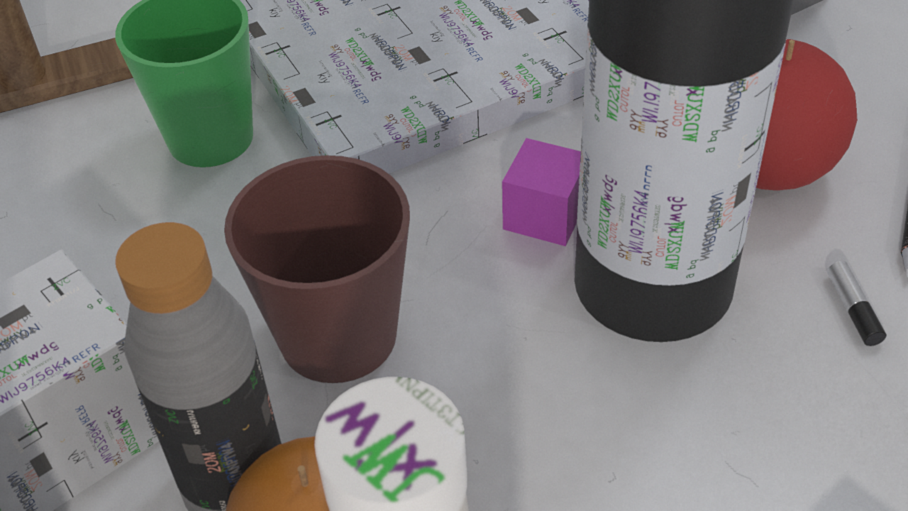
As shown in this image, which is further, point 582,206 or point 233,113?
point 233,113

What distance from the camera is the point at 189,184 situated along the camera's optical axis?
2.055 ft

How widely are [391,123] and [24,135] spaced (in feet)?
0.688

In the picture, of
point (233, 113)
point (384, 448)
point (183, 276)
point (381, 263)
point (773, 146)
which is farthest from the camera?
point (233, 113)

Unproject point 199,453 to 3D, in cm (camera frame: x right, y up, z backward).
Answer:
(-9.6, -7.4, -44.5)

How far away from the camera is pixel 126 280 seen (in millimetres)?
389

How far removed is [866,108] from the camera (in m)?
0.645

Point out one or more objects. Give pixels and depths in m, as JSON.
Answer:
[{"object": "block", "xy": [542, 192], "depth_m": 0.564}, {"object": "bottle", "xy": [194, 363], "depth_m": 0.410}]

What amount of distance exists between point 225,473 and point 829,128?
31.9cm

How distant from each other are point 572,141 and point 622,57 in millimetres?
200

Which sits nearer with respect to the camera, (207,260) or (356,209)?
(207,260)

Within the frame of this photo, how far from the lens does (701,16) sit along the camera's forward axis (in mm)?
409

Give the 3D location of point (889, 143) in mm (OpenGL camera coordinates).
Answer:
(231, 59, -626)

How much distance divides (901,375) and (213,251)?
0.331 m

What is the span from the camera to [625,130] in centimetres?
45.9

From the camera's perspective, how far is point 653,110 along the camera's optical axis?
0.444 m

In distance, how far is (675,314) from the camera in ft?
1.732

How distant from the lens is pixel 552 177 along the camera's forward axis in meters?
0.570
